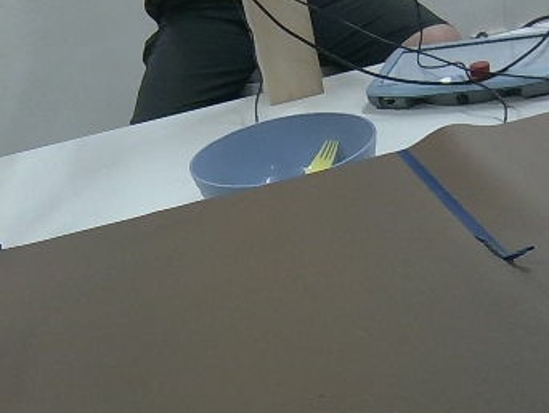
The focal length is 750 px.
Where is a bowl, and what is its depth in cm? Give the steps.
Position in the image: (265, 151)
Endpoints: (191, 171), (373, 125)
Apparent size = sqrt((373 - 191)^2 + (171 - 125)^2) = 188 px
Real size: about 19.6 cm
Distance from the camera = focal length * real size / apparent size = 750 * 19.6 / 188 = 78.2 cm
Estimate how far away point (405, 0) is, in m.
1.463
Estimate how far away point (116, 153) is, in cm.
116.6
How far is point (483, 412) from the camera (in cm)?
37.4
